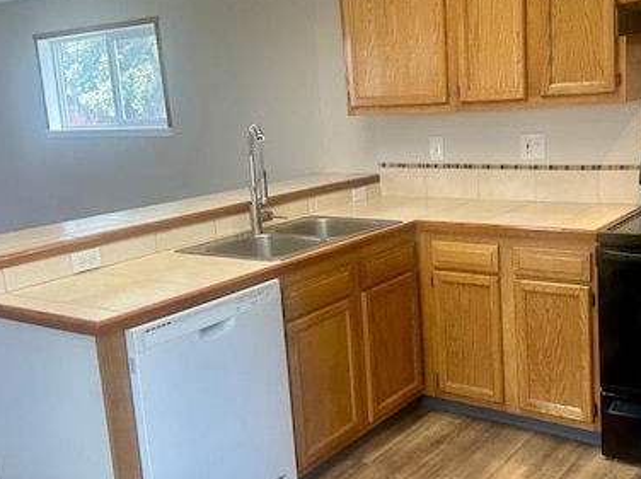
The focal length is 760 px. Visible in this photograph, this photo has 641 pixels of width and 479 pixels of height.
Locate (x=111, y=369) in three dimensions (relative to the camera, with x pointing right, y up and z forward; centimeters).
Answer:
(-56, -35, 209)

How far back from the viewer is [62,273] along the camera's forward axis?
2.61 meters

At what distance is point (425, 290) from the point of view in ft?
10.8

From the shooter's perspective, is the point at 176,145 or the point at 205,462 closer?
the point at 205,462

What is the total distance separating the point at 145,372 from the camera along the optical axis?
2.15 meters

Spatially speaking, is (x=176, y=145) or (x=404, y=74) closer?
(x=404, y=74)

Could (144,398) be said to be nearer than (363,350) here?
Yes

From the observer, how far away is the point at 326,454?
2.86m

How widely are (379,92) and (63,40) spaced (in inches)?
127

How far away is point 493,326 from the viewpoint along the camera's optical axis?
309cm

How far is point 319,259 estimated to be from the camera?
2.78 metres

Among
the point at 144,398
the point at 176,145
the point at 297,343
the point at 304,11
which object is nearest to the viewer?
the point at 144,398

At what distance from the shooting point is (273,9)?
438cm

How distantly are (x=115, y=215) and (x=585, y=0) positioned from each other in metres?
2.09

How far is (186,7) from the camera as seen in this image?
4859mm

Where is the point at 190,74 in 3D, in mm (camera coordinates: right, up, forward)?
(-837, 1070, 4960)

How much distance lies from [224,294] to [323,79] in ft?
7.00

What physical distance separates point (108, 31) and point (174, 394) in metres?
3.87

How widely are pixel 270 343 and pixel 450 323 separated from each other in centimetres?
99

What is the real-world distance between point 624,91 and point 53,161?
4586 mm

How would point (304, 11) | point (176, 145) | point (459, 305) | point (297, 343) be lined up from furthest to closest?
1. point (176, 145)
2. point (304, 11)
3. point (459, 305)
4. point (297, 343)

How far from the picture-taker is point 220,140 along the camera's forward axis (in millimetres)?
4887

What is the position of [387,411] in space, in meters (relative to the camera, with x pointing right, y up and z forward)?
(0.28, -0.72, 3.16)
